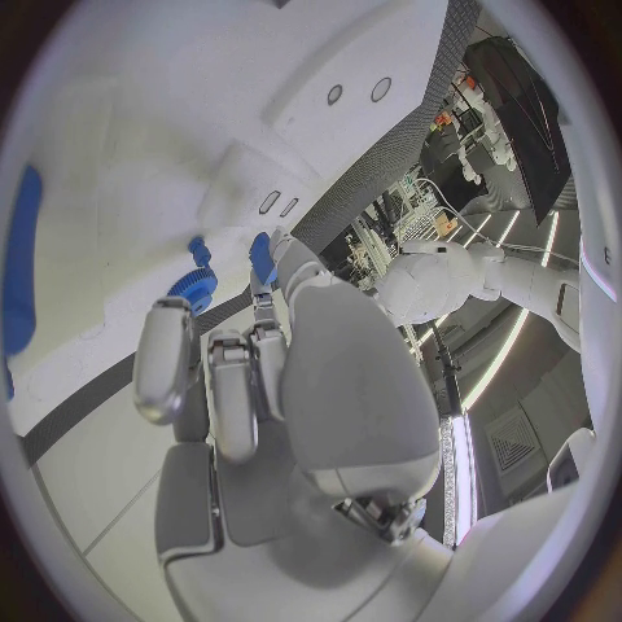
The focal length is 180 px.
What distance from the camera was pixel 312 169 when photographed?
15.0 centimetres

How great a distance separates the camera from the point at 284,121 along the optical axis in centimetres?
8.3

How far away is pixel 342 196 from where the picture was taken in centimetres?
30.4

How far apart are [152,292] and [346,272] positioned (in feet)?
6.858

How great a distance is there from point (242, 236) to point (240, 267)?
0.072 metres

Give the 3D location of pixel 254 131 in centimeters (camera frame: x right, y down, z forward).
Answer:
(-3.0, -8.4, 7.9)

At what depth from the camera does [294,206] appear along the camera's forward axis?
0.623ft

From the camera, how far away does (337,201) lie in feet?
1.016

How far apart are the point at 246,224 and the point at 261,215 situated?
0.61 inches

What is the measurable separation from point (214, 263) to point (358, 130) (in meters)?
0.187

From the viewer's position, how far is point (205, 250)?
12.4 cm

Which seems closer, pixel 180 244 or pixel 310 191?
pixel 180 244

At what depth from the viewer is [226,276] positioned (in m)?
0.228

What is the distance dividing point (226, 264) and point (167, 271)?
8.5cm

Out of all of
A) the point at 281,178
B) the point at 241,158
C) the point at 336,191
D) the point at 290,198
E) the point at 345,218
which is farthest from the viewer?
the point at 345,218

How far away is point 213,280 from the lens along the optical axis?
0.175m

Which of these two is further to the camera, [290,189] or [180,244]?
[290,189]

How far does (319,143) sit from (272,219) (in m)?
0.082

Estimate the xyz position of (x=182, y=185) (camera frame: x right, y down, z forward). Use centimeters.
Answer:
(-7.0, -5.7, 7.5)

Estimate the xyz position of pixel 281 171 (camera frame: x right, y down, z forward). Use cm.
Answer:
(-1.9, -9.1, 12.3)

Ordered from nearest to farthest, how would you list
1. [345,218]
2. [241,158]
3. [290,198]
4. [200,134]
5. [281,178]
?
[200,134] < [241,158] < [281,178] < [290,198] < [345,218]

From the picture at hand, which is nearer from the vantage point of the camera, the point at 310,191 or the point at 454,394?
the point at 310,191

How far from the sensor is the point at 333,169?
17.7 centimetres
